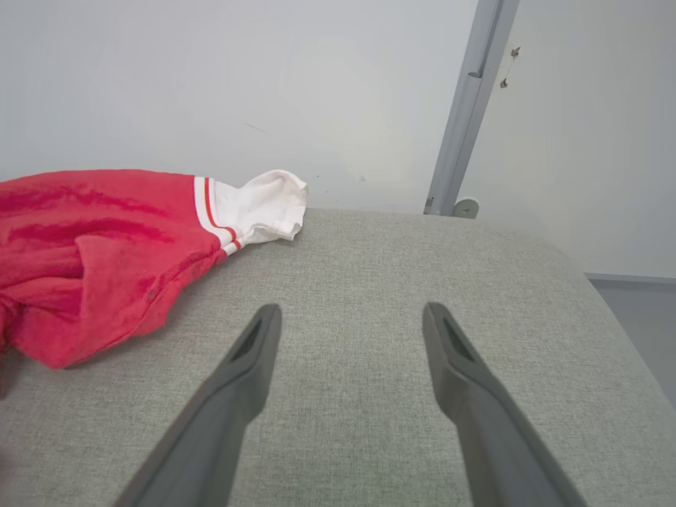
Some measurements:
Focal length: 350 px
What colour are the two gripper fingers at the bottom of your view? Grey
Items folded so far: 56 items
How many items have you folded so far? I have folded 56 items so far.
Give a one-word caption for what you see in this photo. Laundry
How distant is the grey post at column 467, row 105 from the garment at column 34, row 246 (inches)? Format: JSON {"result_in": 20.6}
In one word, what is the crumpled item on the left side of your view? Cloth
